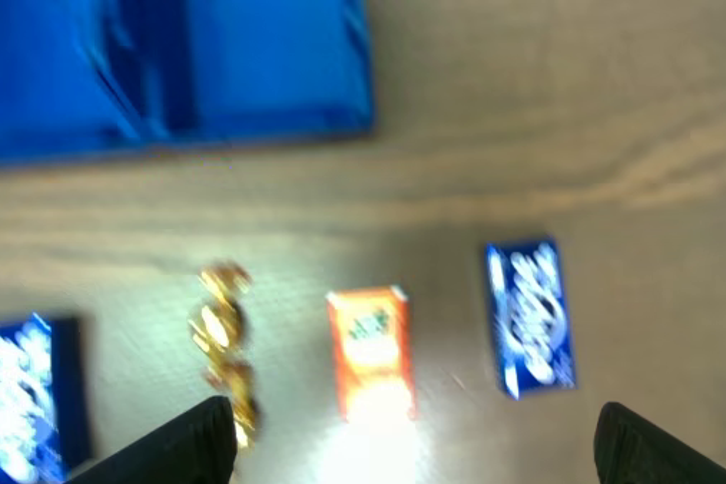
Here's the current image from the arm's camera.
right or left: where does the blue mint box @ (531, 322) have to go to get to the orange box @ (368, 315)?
Left
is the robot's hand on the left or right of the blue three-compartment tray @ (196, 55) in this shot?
Right
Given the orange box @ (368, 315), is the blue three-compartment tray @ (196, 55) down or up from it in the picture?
Up
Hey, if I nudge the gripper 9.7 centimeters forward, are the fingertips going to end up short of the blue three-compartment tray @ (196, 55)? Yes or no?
Yes
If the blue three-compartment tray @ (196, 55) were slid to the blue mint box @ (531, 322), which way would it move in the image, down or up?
Down
